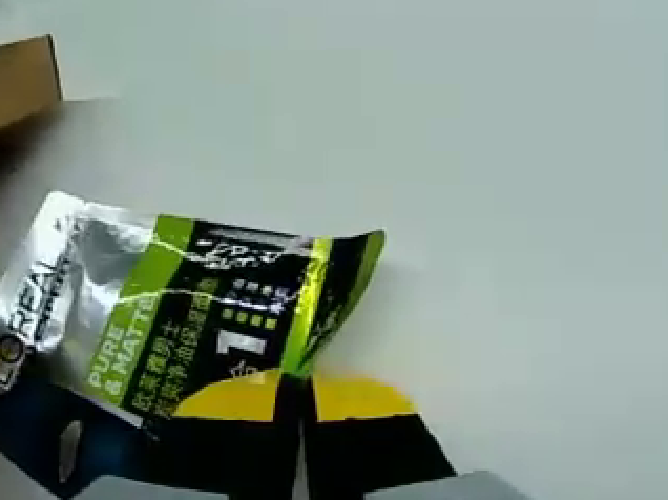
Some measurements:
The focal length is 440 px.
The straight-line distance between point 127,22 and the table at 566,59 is 27.4 cm.
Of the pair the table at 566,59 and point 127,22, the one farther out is point 127,22.
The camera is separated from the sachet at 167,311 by 14.4 cm.
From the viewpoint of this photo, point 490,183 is 14.9 cm away.
